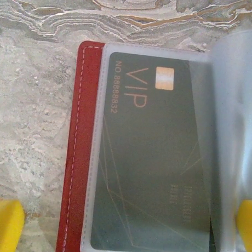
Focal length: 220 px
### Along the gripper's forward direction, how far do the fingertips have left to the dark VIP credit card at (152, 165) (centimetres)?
0.7 cm

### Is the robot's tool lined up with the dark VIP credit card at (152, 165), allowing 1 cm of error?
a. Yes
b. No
b

